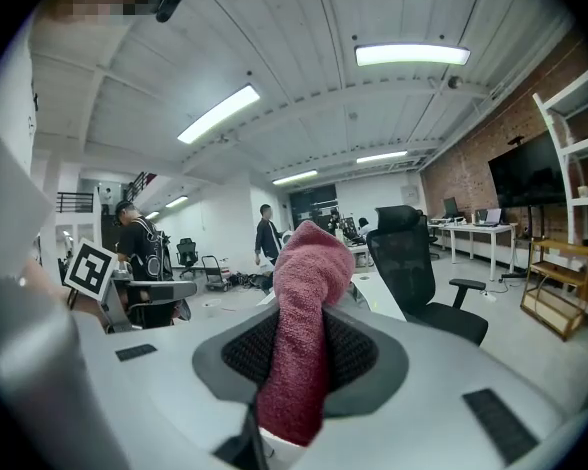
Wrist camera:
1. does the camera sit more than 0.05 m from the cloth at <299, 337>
Yes
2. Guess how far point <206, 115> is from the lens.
Around 1.26 m
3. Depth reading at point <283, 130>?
Around 2.39 m
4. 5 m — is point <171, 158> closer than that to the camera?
Yes
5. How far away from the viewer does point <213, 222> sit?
Around 4.03 m
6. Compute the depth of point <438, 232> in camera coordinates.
Around 3.18 m
